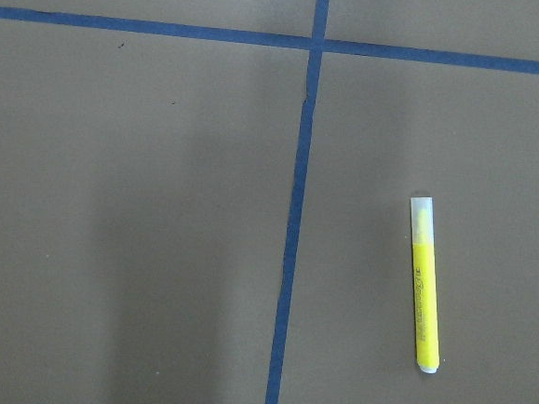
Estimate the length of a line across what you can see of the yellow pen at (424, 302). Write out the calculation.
Actual size ≈ 13.5 cm
Edges: (420, 197), (428, 373)
Size in the image = sqrt((428 - 420)^2 + (373 - 197)^2) = 176 px
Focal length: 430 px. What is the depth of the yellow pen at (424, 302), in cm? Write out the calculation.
Depth = focal length * actual size / size in the image = 430 * 13.5 / 176 = 33.0 cm
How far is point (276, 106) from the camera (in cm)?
34.9
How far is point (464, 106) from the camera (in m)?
0.340
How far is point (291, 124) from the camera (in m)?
0.348
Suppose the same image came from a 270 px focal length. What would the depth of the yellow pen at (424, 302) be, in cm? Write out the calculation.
Depth = focal length * actual size / size in the image = 270 * 13.5 / 176 = 20.7 cm
